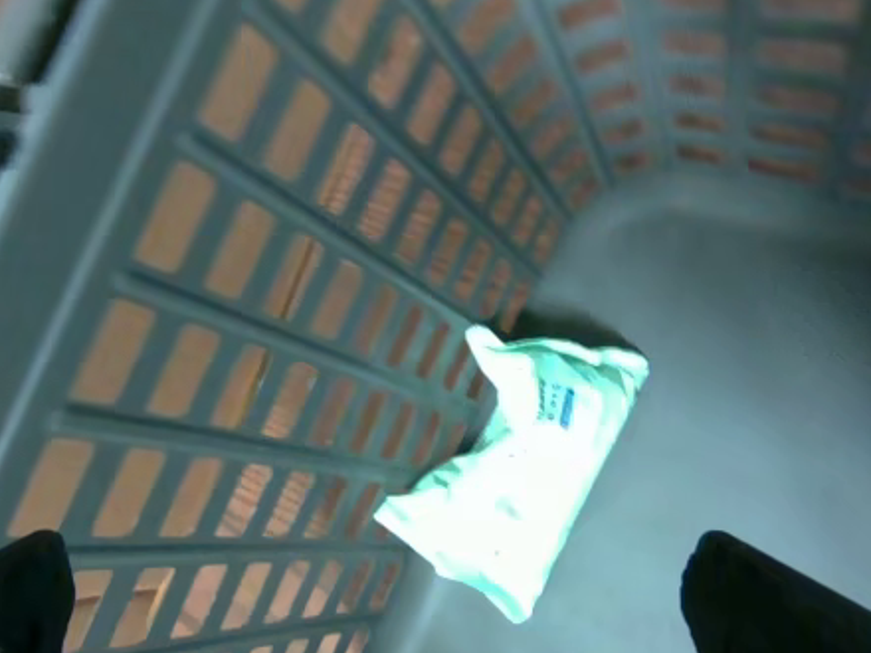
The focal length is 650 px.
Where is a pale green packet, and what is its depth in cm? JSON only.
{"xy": [483, 515], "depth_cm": 26.9}
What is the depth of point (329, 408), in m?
0.226
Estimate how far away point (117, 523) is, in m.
0.174
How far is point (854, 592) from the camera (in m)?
0.235
